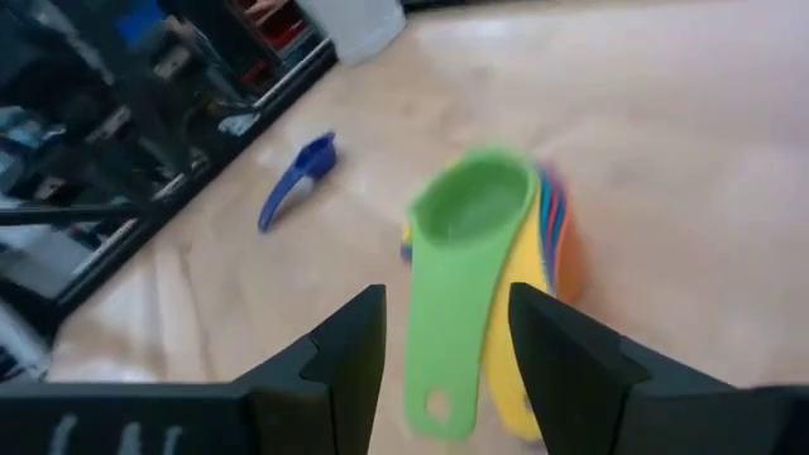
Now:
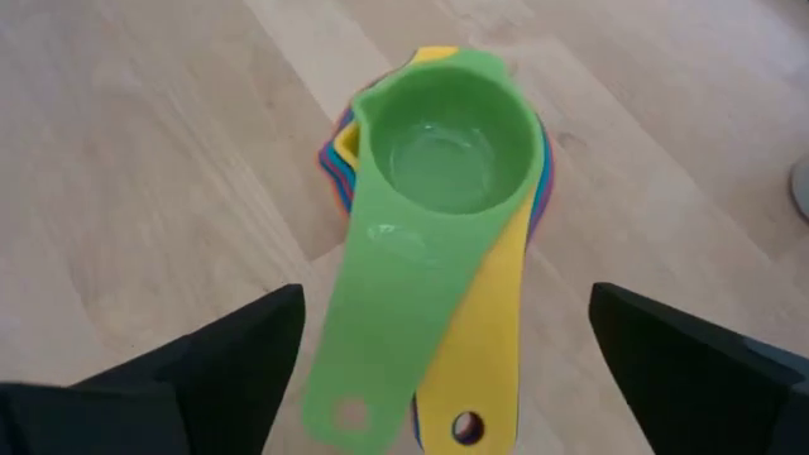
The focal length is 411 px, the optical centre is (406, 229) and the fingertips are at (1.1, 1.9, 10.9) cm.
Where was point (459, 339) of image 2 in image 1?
[502, 320]
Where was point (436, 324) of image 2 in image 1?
[476, 308]
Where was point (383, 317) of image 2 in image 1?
[439, 320]
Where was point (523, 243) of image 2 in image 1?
[537, 240]
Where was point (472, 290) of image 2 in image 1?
[503, 282]
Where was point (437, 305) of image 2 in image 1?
[475, 300]
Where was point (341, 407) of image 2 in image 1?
[429, 399]
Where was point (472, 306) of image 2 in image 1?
[505, 294]
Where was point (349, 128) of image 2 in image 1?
[408, 227]
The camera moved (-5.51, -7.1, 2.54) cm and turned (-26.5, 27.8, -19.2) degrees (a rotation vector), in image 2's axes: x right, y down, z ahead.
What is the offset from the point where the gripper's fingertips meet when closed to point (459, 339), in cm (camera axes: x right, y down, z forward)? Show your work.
In image 1: (502, 320)
Lens distortion: small
Without the rotation = (502, 320) rotated by (26.5, -27.8, 19.2) degrees = (296, 118)
Parallax in y = 118 - 339 = -221 px
Pixels from centre = 118 - 229 = -111 px
Depth = (focal length * move down - pixels from centre * move ahead) / parallax = (411 * (-7.1) - (-111) * 2.54) / (-221) = (-2918.1 - (-281.94)) / (-221) = -2636.16 / (-221) = 11.9 cm
Right of the camera = (x - centre x) * depth / focal length = (459 - 406) * 11.9 / 411 = 1.5 cm
Down from the camera = (y - centre y) * depth / focal length = (339 - 229) * 11.9 / 411 = 3.2 cm
Offset = (right, down, depth) - fingertips = (1.5, 3.2, 11.9) - (1.1, 1.9, 10.9) = (0.4, 1.3, 1.0) cm
If I closed now, would that point be between the fingertips? maybe
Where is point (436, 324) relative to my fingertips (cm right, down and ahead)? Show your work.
In image 1: (476, 308)
Lens distortion: small
Without the rotation = (476, 308) rotated by (26.5, -27.8, 19.2) degrees = (273, 97)
Parallax in y = 97 - 324 = -227 px
Pixels from centre = 97 - 229 = -132 px
Depth = (focal length * move down - pixels from centre * move ahead) / parallax = (411 * (-7.1) - (-132) * 2.54) / (-227) = (-2918.1 - (-335.28)) / (-227) = -2582.82 / (-227) = 11.4 cm
Right of the camera = (x - centre x) * depth / focal length = (436 - 406) * 11.4 / 411 = 0.8 cm
Down from the camera = (y - centre y) * depth / focal length = (324 - 229) * 11.4 / 411 = 2.6 cm
Offset = (right, down, depth) - fingertips = (0.8, 2.6, 11.4) - (1.1, 1.9, 10.9) = (-0.3, 0.7, 0.5) cm
If I closed now, would that point be between the fingertips? yes
